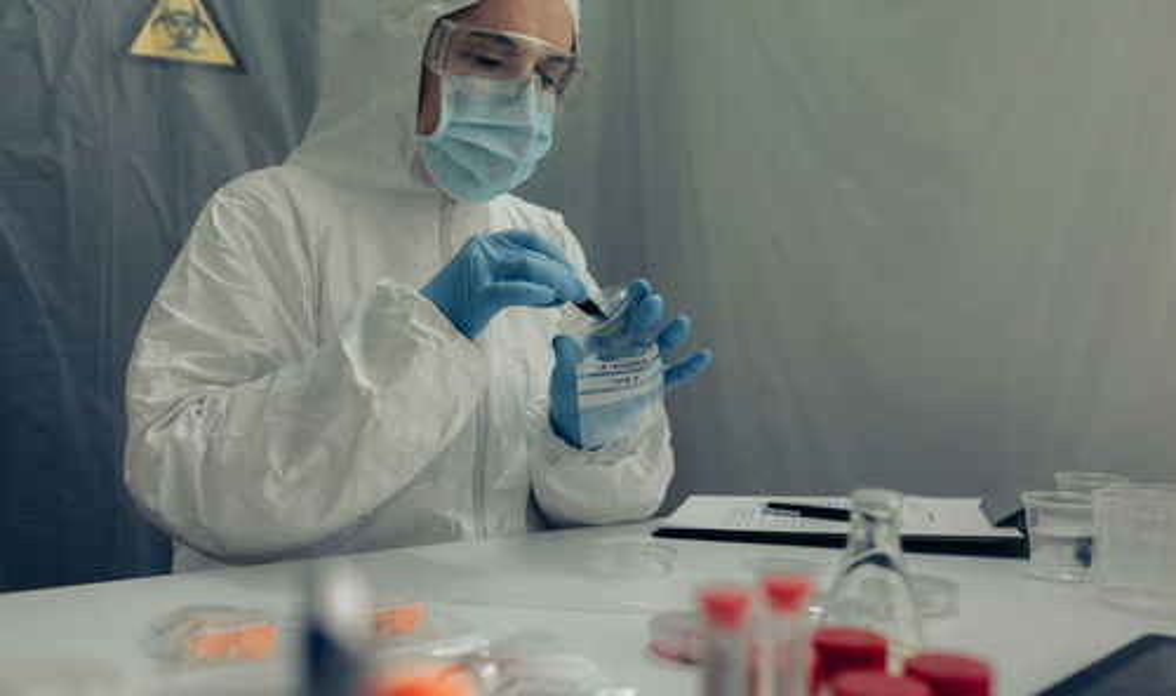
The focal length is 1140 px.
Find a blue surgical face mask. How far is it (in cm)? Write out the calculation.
Location: (488, 135)
Endpoints: (436, 182), (539, 90)
Size in pixels = √((539 - 436)² + (182 - 90)²) = 138 px
True size ≈ 13.8 cm
Distance = focal length · true size / size in pixels = 1140 · 13.8 / 138 = 114.0 cm
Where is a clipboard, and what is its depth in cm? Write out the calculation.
Location: (791, 530)
Endpoints: (664, 520), (1021, 534)
Size in pixels = √((1021 - 664)² + (534 - 520)²) = 357 px
True size ≈ 31.7 cm
Distance = focal length · true size / size in pixels = 1140 · 31.7 / 357 = 101.2 cm
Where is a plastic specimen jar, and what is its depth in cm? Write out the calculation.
Location: (1059, 534)
Endpoints: (1052, 492), (1066, 579)
Size in pixels = √((1066 - 1052)² + (579 - 492)²) = 88 px
True size ≈ 6.9 cm
Distance = focal length · true size / size in pixels = 1140 · 6.9 / 88 = 89.4 cm
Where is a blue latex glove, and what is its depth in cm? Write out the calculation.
Location: (633, 332)
Endpoints: (551, 410), (687, 318)
Size in pixels = √((687 - 551)² + (410 - 318)²) = 164 px
True size ≈ 15.4 cm
Distance = focal length · true size / size in pixels = 1140 · 15.4 / 164 = 107.0 cm
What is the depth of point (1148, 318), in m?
1.14
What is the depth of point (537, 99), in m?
1.14
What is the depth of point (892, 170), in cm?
135.4
